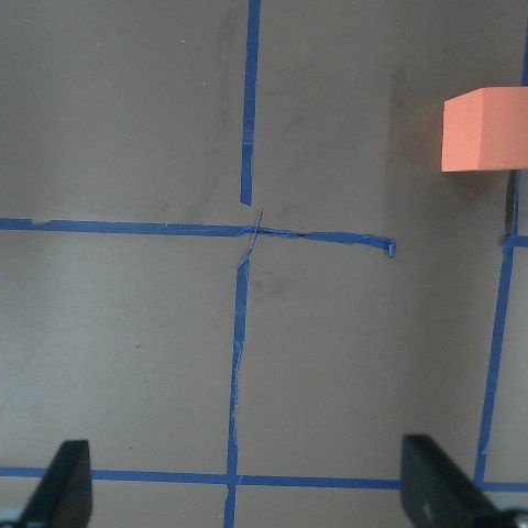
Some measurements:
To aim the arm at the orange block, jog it 208 mm to the right and 136 mm up.
